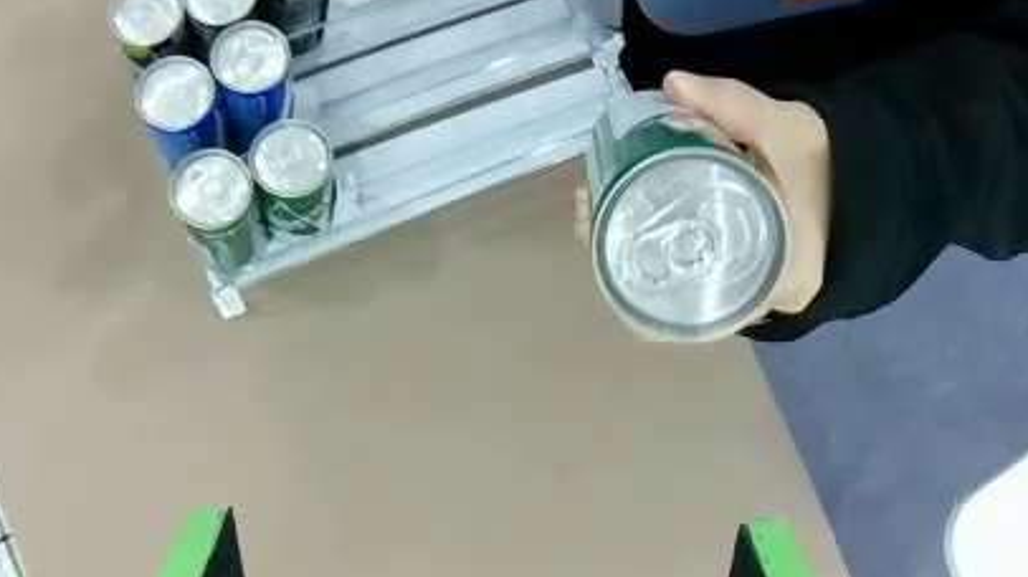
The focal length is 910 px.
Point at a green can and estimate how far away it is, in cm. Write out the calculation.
Location: (294, 170)
Opposite edges: (254, 177), (332, 177)
Size in the image = 332 - 254 = 78 px
Physical size ~ 4.9 cm
Distance = focal length * physical size / size in the image = 910 * 4.9 / 78 = 57.2 cm
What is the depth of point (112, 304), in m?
0.664
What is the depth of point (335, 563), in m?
0.646
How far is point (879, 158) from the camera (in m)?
0.412
